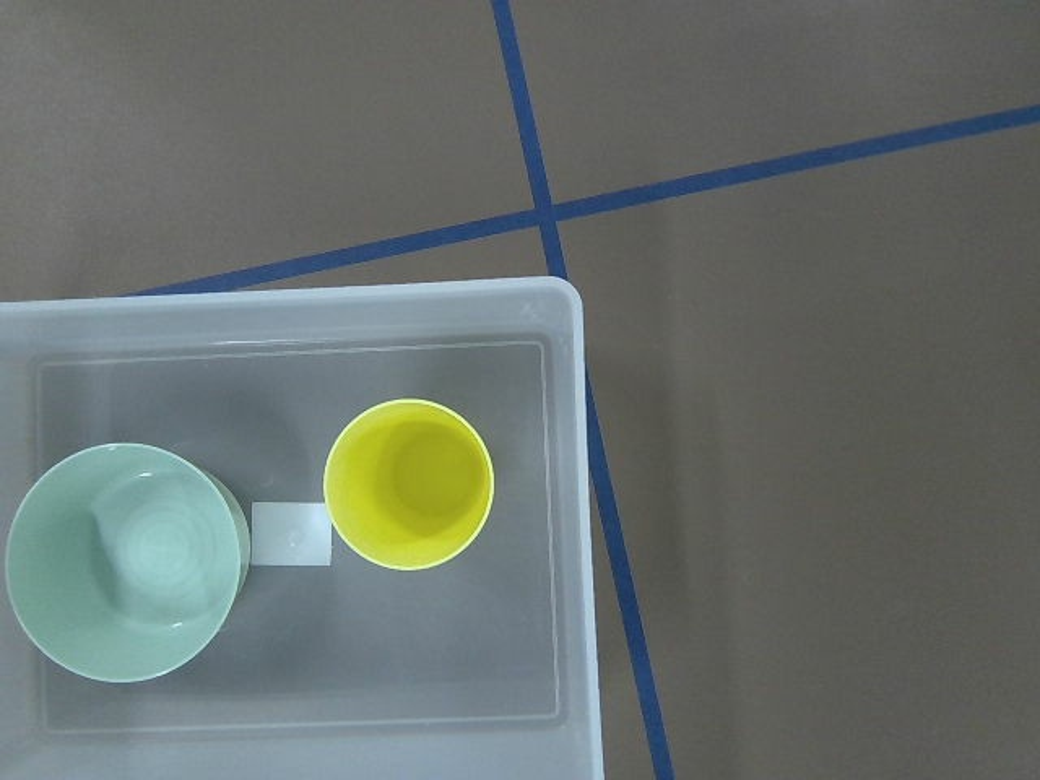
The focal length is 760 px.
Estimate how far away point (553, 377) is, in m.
0.42
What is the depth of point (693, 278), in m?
0.42
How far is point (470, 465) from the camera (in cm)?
41.3
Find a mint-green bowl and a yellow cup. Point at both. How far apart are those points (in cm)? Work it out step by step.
Mint-green bowl: at (127, 543), depth ≈ 41.7 cm
Yellow cup: at (410, 475), depth ≈ 41.5 cm
Difference in the image plane ≈ 16.1 cm
Depth difference = 41.7 - 41.5 = 0.2 cm
Distance = sqrt(difference in the image plane^2 + depth difference^2) = sqrt(16.1^2 + 0.2^2) = 16.1 cm
